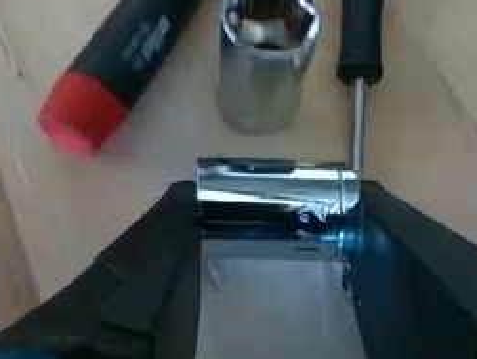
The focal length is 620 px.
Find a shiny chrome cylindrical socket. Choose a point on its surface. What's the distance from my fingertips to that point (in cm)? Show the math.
Where the fingertips would meet: at (284, 212), depth ≈ 11.0 cm
Shiny chrome cylindrical socket: at (271, 14), depth ≈ 10.6 cm
Ahead = object depth - fingertip depth = 10.6 - 11.0 = -0.4 cm
Right of the fingertips ≈ -0.2 cm
Down from the fingertips ≈ -3.4 cm
Total distance = √(ahead² + right² + down²) = √((-0.4)² + (-0.2)² + (-3.4)²) = 3.4 cm
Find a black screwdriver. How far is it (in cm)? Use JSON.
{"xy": [102, 83], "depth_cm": 11.0}
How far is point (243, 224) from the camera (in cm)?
9.8
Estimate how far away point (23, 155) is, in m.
0.118
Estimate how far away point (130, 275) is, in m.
0.070
